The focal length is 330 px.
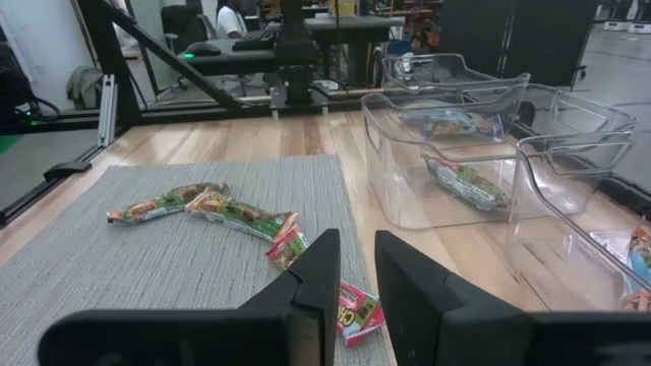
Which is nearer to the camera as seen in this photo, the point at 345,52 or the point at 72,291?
the point at 72,291

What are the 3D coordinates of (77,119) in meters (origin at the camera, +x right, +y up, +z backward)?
(-0.537, 0.141, -0.707)

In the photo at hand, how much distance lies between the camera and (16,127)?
0.700m

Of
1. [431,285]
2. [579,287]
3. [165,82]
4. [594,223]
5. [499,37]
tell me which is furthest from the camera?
[499,37]

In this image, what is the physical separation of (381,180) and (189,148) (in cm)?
36.8

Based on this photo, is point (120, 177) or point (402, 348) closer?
point (402, 348)

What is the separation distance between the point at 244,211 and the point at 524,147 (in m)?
0.286

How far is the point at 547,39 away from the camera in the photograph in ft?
14.262

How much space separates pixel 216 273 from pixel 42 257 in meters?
0.191

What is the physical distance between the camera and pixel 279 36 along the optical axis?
64.2 centimetres

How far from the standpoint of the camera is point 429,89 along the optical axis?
1.912 feet

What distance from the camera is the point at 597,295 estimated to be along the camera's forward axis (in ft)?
0.885

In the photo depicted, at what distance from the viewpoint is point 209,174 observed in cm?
48.7

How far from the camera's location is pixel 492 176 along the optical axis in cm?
36.8

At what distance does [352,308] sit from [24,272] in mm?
318

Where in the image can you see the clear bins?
(437, 153)

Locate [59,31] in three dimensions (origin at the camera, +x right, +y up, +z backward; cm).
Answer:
(-262.7, 151.4, -322.2)

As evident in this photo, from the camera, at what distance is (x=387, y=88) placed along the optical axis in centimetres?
64.6
